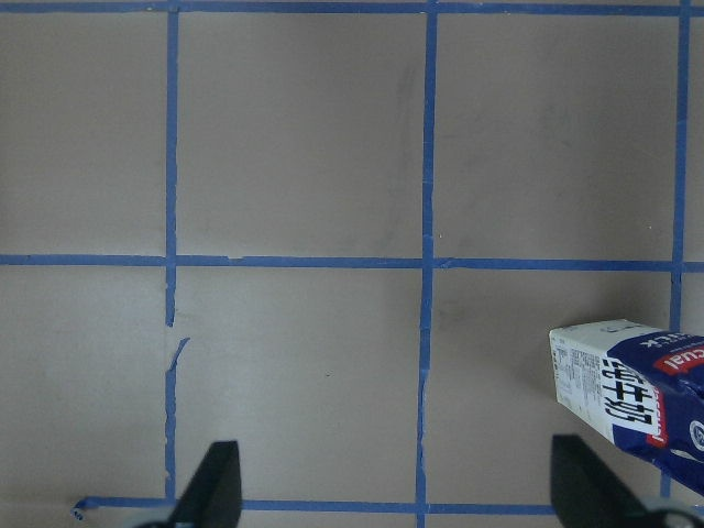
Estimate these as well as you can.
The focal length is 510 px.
Input: What's the distance to pixel (253,177) from the camera position?
Output: 483 mm.
Input: Find out if pixel (393,321) is farther than 300 mm from the camera
Return a boolean.
Output: True
Input: Give me the depth of pixel (526,373).
Output: 490 mm.
Input: Find the distance between pixel (29,18) and the camera.
Output: 477 mm.
Input: Depth of pixel (392,19) from the viewer?
Output: 474 mm.
Input: Is pixel (398,259) less than 1000 mm away from where the picture was taken? Return a boolean.
Output: True
Input: I'd like to know the distance between pixel (253,177) and pixel (393,321).
Output: 190 mm.
